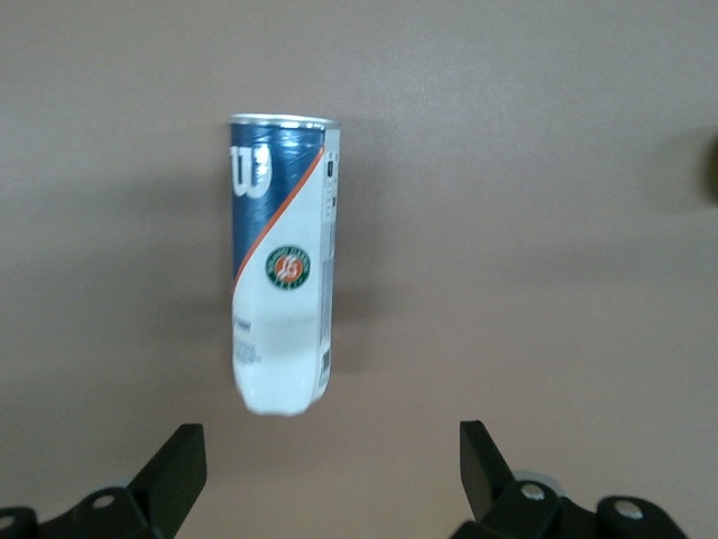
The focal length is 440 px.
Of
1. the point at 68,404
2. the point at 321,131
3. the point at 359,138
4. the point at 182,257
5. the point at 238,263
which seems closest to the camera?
the point at 321,131

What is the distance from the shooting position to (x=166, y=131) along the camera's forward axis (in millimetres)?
325

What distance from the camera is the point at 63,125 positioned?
32.1cm

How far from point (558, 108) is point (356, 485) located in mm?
382

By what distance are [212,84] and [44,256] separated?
0.647 ft

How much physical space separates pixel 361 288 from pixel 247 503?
253 millimetres

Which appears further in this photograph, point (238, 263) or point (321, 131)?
point (238, 263)

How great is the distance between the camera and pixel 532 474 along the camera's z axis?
0.428 metres

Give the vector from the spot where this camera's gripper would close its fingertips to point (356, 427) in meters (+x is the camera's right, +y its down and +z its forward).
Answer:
(0.006, 0.086, 0.242)

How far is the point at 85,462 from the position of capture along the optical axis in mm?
410

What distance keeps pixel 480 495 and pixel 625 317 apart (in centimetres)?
32.5

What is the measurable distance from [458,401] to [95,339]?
32.7 cm

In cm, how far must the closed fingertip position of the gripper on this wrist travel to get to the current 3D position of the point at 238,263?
16.8

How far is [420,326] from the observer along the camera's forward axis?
0.378 m

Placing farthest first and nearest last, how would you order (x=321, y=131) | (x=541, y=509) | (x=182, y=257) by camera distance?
(x=182, y=257)
(x=321, y=131)
(x=541, y=509)

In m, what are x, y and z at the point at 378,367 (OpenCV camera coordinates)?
(0.015, 0.086, 0.389)

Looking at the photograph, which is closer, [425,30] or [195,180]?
[425,30]

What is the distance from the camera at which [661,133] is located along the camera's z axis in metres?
0.335

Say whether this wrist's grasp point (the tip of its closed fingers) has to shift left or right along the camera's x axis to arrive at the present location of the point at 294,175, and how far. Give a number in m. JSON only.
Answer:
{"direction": "left", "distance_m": 0.032}

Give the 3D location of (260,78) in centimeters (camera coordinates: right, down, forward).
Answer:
(-7.4, -14.1, 31.6)

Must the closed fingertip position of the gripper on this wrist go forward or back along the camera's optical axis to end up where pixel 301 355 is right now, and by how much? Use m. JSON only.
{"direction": "forward", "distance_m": 0.150}

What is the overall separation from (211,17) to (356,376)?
11.99 inches

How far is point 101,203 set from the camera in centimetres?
33.9

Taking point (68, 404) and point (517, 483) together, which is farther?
point (68, 404)

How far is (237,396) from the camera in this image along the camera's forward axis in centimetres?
39.4

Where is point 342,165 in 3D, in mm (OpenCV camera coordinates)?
(-15, -82, 337)

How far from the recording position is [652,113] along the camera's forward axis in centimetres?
33.1
